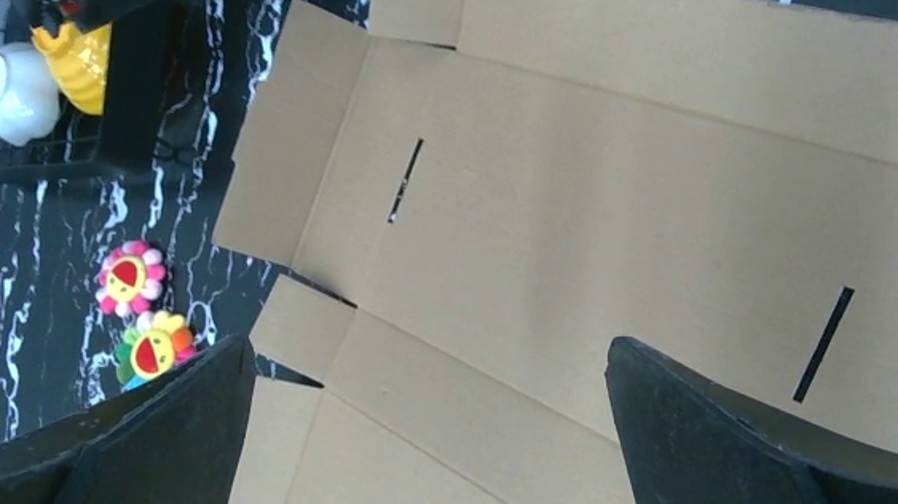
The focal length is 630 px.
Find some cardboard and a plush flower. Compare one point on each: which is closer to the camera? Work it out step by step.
Cardboard: pixel (661, 165), depth ~ 33.6 cm
Plush flower: pixel (133, 275), depth ~ 51.4 cm
Comparison: 33.6 < 51.4
Answer: cardboard
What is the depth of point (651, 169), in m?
0.338
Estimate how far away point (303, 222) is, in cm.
45.3
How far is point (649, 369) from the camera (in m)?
0.120
